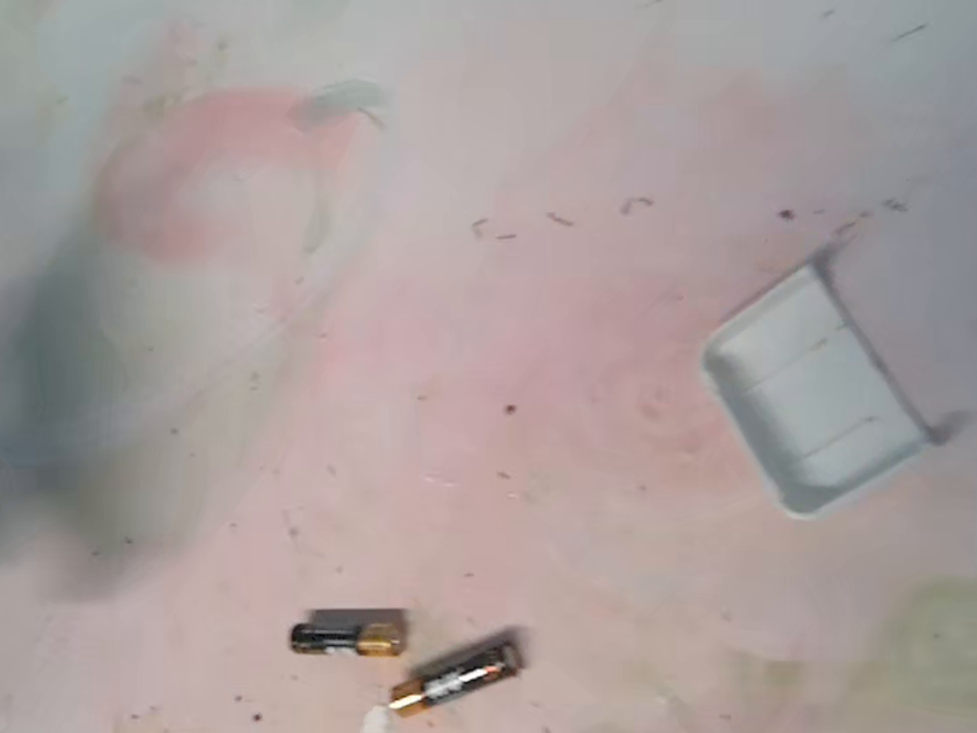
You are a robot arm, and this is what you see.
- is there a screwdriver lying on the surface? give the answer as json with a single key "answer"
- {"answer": "no"}
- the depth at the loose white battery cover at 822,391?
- approx. 0.236 meters
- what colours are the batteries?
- black and coppery gold
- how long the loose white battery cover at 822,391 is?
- approx. 0.055 meters
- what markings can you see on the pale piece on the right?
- it has a couple of thin straight lines running across it.
